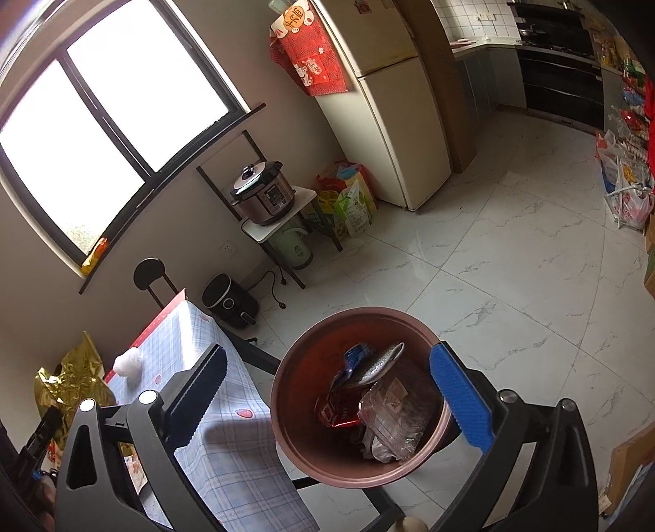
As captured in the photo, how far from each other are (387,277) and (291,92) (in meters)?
1.24

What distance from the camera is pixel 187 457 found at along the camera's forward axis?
0.28 meters

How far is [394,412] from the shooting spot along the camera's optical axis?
1.036 feet

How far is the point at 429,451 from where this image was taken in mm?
207

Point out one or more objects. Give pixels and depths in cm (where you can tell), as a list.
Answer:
- clear plastic bag (394,422)
- blue-and-silver packet (368,363): 37.2 cm
- brown trash bin (286,392): 35.2 cm

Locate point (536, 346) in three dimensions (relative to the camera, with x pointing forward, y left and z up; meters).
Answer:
(0.697, -0.822, -0.292)

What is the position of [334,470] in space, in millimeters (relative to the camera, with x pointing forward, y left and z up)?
(257, -11, -261)

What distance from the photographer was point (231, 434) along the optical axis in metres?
0.29

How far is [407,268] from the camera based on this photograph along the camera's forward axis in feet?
4.02

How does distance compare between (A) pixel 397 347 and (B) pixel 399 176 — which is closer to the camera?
(A) pixel 397 347

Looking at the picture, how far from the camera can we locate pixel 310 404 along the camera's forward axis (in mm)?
379

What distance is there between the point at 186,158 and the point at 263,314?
105.7 centimetres

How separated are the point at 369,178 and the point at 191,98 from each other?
124.9 cm

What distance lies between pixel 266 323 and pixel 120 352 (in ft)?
3.66

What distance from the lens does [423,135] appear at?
46.53 inches

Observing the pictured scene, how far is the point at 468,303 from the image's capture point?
965 millimetres

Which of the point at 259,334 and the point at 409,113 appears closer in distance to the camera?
the point at 409,113

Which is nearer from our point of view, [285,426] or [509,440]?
[509,440]
